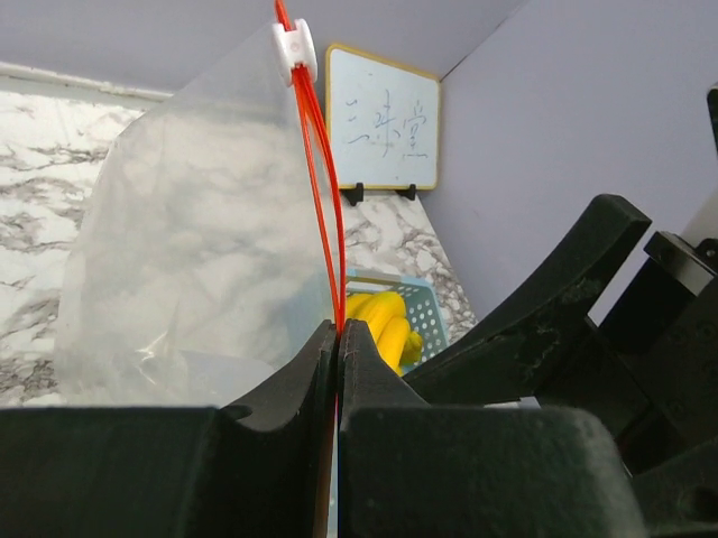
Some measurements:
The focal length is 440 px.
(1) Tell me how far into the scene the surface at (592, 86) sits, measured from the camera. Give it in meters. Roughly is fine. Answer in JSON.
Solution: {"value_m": 0.68}
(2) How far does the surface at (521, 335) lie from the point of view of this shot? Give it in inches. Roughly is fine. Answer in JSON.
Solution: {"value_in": 7}
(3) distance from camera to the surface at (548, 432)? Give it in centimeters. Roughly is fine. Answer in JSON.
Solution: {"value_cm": 3}
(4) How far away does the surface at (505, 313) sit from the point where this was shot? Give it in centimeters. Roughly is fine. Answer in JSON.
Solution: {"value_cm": 17}
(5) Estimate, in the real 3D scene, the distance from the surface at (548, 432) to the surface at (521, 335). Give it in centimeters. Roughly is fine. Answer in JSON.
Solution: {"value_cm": 15}
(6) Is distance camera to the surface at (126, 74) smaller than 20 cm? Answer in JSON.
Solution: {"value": false}
